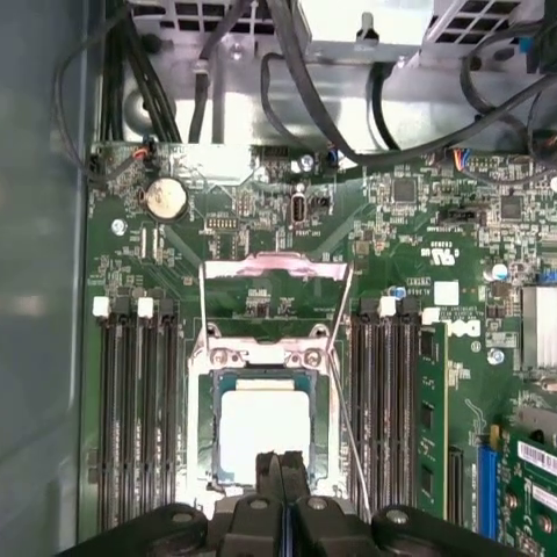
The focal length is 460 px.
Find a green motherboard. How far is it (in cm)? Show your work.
Location: (382, 260)
Opposite edges: (83, 340), (523, 348)
Size in pixels = √((523 − 83)² + (348 − 340)²) = 440 px
True size ≈ 22.6 cm
Depth = focal length × true size / size in pixels = 460 × 22.6 / 440 = 23.6 cm
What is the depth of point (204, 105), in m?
0.252
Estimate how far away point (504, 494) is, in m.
0.217
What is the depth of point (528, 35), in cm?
23.5
